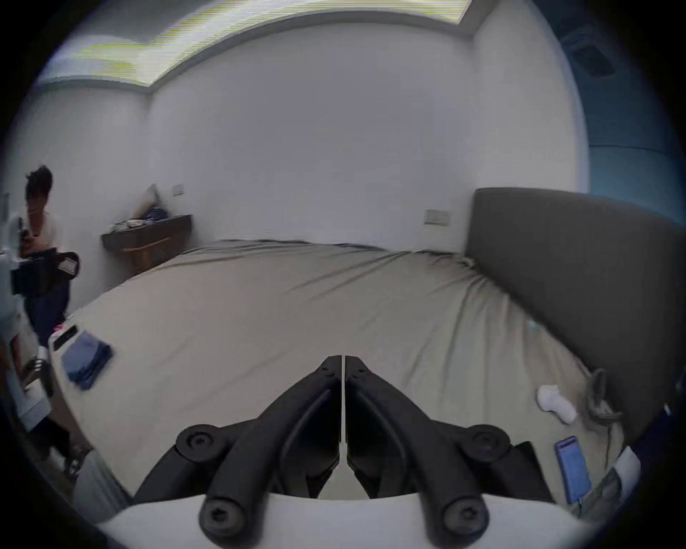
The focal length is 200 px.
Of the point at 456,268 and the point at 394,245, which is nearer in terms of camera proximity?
the point at 456,268

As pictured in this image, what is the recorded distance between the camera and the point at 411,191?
4.000ft

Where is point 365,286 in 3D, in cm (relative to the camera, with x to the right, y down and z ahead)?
(9.1, 4.6, 80.2)

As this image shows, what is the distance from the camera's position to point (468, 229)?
4.032ft

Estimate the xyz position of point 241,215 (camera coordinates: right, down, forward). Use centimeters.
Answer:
(-78.4, -46.1, 140.8)

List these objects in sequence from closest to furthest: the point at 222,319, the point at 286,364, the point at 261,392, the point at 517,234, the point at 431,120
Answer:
1. the point at 261,392
2. the point at 286,364
3. the point at 222,319
4. the point at 517,234
5. the point at 431,120

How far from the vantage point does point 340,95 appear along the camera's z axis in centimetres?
101.7

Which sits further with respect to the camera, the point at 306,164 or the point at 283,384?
the point at 306,164

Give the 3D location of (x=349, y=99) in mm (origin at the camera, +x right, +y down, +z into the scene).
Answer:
(46, -1168, 1022)

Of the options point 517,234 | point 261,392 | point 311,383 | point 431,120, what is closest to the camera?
point 311,383

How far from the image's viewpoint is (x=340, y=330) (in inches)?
21.01

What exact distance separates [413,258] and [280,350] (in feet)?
3.25

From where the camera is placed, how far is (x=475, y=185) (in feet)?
3.71

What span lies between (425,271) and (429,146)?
84.1 centimetres

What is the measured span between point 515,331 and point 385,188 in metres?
1.09

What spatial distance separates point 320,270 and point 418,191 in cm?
84.5

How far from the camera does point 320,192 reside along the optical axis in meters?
1.29

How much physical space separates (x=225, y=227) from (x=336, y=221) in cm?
91.6

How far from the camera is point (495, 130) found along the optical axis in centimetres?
93.0

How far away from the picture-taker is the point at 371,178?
122.1 centimetres

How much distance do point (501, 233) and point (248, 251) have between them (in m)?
1.46

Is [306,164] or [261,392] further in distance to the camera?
[306,164]

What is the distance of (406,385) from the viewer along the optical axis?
363mm
